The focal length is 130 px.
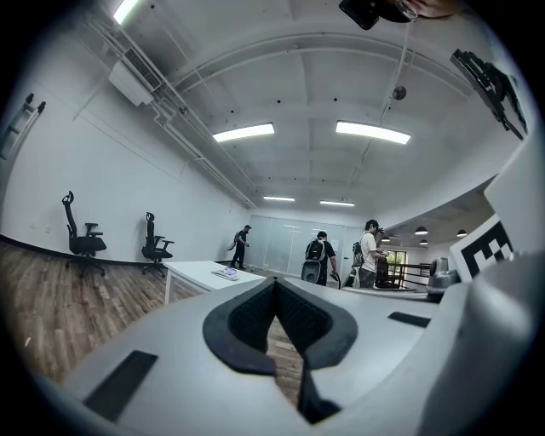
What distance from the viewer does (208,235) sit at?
149.56 inches

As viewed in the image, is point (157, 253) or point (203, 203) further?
point (203, 203)

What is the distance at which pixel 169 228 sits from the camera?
255.9 centimetres

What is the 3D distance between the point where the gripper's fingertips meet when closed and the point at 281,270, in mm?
5373

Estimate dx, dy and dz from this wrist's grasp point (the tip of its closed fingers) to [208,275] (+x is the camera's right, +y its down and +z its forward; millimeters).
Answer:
(-483, 377, 744)

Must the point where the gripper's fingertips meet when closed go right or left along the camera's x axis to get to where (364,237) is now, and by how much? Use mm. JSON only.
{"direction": "right", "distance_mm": 1391}

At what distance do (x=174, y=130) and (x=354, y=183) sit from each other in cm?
536.8

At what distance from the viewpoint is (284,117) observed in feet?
7.66

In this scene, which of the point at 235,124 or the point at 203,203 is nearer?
the point at 235,124

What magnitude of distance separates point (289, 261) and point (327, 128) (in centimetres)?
465.2

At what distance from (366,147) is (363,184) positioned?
1.75 m

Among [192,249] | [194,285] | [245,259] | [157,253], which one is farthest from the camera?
[245,259]

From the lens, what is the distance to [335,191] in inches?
185.98

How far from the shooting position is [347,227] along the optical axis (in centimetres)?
481.5

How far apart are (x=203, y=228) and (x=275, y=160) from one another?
10.103 ft

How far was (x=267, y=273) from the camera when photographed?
14.855 ft

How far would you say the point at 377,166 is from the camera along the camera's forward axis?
3.01 m

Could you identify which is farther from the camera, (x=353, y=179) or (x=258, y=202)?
(x=258, y=202)

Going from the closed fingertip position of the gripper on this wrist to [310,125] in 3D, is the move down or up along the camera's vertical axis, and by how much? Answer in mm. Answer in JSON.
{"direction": "up", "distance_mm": 2123}

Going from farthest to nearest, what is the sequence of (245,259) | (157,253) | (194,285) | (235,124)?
1. (245,259)
2. (235,124)
3. (157,253)
4. (194,285)

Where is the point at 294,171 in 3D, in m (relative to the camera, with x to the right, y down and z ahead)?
(0.770, -1.618, 4.331)

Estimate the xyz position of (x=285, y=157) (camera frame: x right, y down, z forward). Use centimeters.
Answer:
(41.1, -182.7, 371.1)

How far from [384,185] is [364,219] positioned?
1.62 metres

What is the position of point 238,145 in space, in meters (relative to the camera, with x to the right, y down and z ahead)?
(-0.978, -2.134, 3.431)

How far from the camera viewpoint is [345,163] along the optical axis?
339.4 cm

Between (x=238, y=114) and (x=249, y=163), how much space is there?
1.93m

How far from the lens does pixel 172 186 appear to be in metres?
2.53
